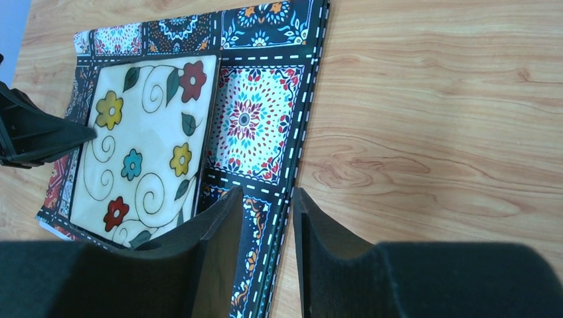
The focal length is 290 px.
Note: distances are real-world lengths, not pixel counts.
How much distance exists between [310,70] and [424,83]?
0.086 metres

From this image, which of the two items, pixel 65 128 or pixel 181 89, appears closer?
pixel 181 89

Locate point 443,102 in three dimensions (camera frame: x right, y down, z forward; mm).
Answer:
(110, -37, 189)

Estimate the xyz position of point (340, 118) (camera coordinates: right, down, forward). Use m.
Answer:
(0.048, -0.030, 0.223)

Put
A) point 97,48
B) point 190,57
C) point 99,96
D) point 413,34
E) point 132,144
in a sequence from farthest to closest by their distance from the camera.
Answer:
point 97,48
point 99,96
point 132,144
point 190,57
point 413,34

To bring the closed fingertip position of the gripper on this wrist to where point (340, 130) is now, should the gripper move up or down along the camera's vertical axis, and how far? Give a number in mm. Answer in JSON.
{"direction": "up", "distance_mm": 41}

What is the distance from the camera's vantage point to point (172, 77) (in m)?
0.307

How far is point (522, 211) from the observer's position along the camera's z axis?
0.531 feet

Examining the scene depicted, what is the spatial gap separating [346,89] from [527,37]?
0.367 feet

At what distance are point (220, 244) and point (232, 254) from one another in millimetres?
26

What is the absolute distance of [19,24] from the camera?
23.30 inches

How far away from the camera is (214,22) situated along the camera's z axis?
0.964ft

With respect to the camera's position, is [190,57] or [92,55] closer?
[190,57]

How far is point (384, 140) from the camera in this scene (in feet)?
0.670

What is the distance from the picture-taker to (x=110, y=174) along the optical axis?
0.340 m

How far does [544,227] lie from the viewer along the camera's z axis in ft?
0.514

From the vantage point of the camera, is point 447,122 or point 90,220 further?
point 90,220

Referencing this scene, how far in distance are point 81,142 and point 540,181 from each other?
0.443m

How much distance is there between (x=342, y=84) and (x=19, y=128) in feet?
1.191

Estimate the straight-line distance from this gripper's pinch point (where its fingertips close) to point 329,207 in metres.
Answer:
0.083

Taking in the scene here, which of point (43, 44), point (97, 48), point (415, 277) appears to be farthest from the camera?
point (43, 44)

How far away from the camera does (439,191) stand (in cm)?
18.3

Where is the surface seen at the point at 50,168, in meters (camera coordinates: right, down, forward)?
(-0.354, 0.017, 0.439)

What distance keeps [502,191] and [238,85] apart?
22.1 centimetres

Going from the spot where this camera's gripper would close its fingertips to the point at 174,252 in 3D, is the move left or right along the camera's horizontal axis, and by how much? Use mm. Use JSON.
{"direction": "left", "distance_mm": 18}

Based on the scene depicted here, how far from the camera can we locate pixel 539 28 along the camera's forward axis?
0.556 ft

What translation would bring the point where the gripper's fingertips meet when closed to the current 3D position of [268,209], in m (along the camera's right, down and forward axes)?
(-0.003, 0.023, 0.087)
